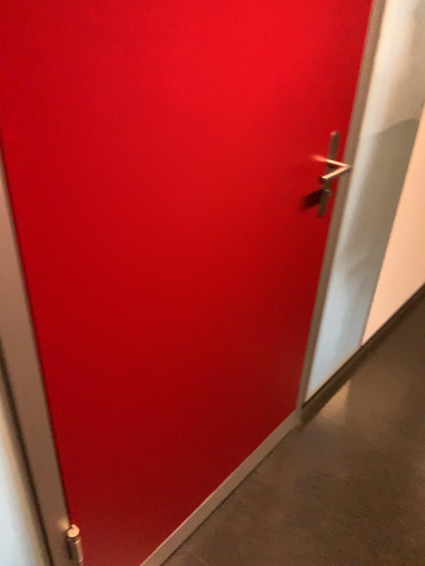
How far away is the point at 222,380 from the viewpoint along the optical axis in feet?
4.30

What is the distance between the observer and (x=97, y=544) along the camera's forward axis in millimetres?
1135

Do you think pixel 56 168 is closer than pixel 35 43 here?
No

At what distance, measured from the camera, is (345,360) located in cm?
219

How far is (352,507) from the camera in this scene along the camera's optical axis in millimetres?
1623

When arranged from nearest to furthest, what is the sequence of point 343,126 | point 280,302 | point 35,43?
point 35,43 < point 343,126 < point 280,302

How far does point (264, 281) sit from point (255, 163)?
0.35 meters

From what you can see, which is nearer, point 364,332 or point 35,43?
point 35,43

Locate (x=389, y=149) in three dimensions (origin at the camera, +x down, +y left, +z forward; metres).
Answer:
(-0.44, -0.58, 1.62)

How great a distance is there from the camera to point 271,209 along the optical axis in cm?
116

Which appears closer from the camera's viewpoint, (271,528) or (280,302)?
(280,302)

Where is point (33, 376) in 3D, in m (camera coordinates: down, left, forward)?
(0.15, 0.28, 0.78)

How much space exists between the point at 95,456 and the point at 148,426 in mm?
149

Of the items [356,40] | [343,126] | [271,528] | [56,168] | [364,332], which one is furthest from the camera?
[364,332]

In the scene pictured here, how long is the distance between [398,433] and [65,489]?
136 centimetres

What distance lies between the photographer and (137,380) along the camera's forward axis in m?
1.01

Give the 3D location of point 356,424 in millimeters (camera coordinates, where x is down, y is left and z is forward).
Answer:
(545, -556, 1914)

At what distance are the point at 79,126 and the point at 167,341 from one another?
50 centimetres

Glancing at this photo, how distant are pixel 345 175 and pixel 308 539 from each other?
110 cm

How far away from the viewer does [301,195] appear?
4.10 ft

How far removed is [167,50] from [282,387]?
1.22m

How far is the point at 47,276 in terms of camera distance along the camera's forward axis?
2.39ft

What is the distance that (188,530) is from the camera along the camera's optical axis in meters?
1.50
